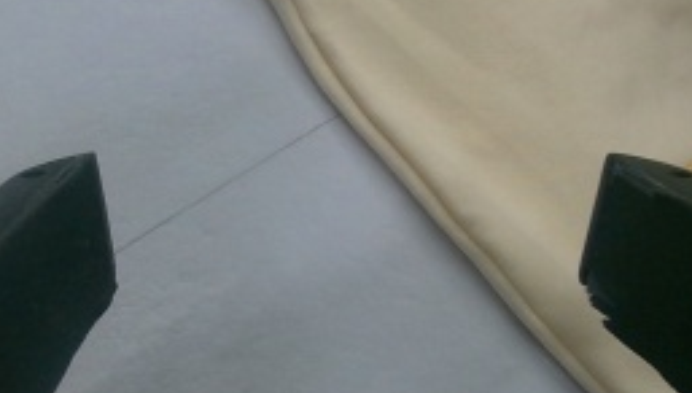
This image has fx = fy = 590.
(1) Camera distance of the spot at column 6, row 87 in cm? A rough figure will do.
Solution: 15
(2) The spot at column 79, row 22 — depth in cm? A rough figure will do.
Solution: 17
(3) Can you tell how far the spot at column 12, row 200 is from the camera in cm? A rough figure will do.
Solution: 8
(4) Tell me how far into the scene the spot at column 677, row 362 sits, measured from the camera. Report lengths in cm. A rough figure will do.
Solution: 7
